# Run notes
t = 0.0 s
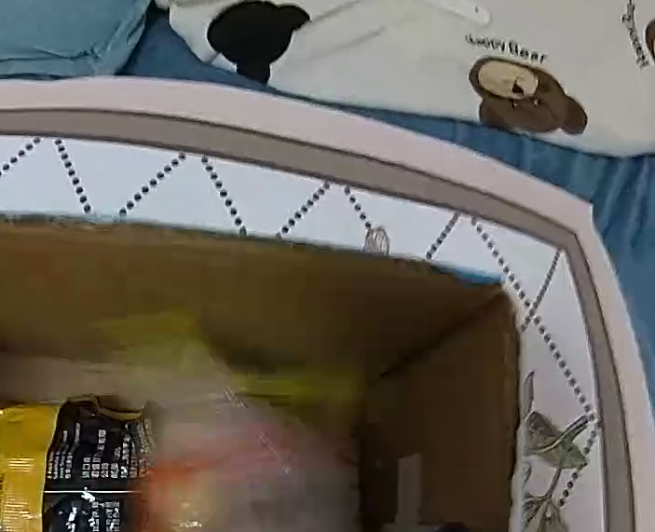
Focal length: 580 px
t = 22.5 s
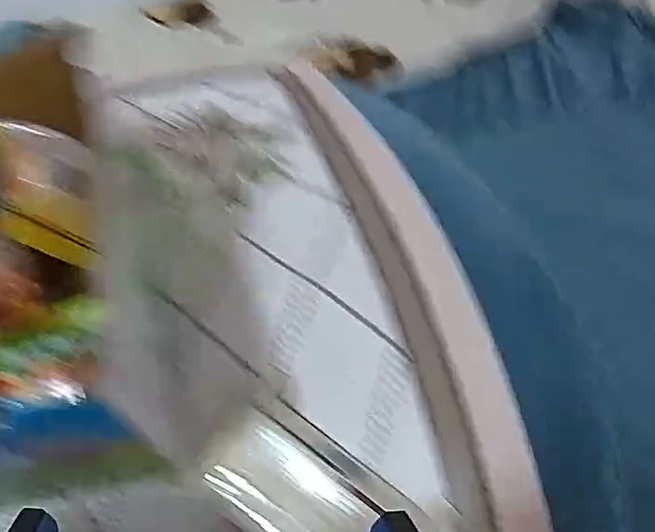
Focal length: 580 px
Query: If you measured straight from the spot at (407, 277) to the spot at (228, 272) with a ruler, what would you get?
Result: 9.9 centimetres
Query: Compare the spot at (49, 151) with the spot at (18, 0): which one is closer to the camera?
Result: The spot at (49, 151)
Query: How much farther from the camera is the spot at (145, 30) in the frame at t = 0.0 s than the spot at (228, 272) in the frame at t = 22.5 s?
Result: 38.4 centimetres
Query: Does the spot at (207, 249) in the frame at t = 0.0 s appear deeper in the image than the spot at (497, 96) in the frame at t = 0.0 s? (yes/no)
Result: No
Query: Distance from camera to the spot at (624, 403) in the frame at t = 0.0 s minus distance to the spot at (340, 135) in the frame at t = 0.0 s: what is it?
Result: -9.6 centimetres
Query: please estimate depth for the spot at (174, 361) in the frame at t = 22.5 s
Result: 28.7 centimetres
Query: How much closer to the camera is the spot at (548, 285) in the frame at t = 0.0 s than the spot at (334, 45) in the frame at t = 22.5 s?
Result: 70.5 centimetres
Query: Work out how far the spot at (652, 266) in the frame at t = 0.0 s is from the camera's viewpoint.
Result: 69.2 centimetres
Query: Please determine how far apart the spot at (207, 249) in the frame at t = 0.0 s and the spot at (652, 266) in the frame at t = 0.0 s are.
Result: 73.4 centimetres
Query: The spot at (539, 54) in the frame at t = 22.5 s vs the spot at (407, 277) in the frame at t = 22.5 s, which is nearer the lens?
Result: The spot at (407, 277) in the frame at t = 22.5 s
